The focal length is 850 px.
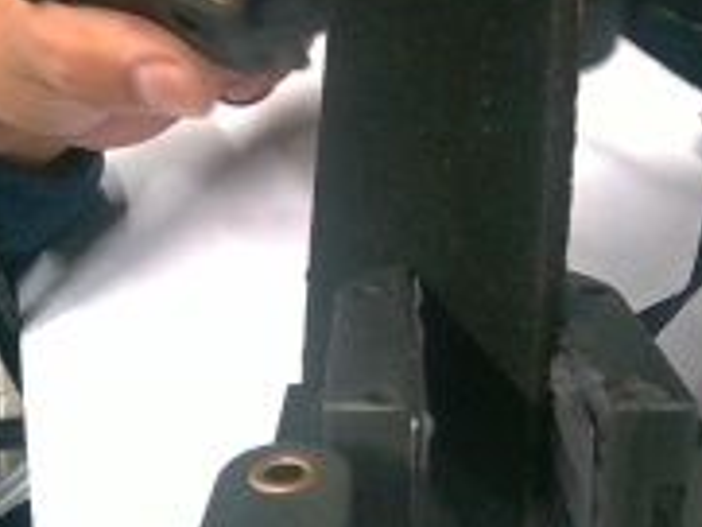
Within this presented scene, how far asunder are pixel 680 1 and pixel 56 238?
253 millimetres

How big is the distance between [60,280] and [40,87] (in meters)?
0.107

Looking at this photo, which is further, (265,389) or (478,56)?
(265,389)

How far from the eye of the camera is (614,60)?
21.3 centimetres

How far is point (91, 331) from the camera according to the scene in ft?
0.894

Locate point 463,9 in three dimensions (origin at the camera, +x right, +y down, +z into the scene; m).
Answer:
(0.012, -0.026, 0.088)

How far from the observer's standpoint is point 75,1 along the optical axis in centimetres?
17.8

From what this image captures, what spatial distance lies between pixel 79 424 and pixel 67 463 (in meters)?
0.012

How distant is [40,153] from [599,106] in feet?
0.544

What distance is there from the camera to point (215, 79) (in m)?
0.173

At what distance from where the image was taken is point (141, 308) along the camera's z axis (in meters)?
0.265

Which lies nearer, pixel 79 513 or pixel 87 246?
pixel 79 513

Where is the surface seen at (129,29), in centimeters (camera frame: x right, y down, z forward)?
(-4.3, -4.6, 17.1)

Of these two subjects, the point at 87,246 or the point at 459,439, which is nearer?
the point at 459,439

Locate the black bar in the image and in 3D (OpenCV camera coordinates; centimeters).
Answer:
[455,114], at (1.1, -1.6, 9.1)

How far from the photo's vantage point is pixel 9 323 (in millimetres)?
294

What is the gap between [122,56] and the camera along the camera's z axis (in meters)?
0.172

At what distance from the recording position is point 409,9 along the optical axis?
9.5cm
